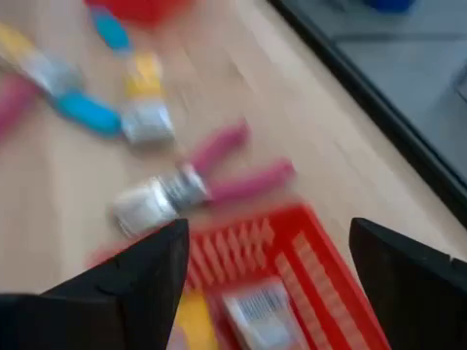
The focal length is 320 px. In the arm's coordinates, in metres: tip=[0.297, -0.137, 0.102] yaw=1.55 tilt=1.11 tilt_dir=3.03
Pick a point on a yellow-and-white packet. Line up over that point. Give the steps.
Yellow-and-white packet: at (257, 313)
Where the gripper would land: (231, 309)
Offset right in the image ≈ 0.013 m
Offset up in the image ≈ -0.002 m
Image right, in the arm's axes = (cos(yaw), sin(yaw)) = (cos(1.55), sin(1.55)) = (0.021, 1.000)
Image up, in the arm's axes = (-sin(yaw), cos(yaw)) = (-1.000, 0.021)
Move = offset right × image right + offset up × image up = 0.013 × (0.021, 1.000) + (-0.002) × (-1.000, 0.021) = (0.002, 0.013) m
Target = tip + move = (0.297, -0.137) + (0.002, 0.013) = (0.299, -0.124) m
Length of the move = √(0.002² + 0.013²) = 0.013 m
Already lined up (within 0.02 m)? 0.013 < 0.02, so yes
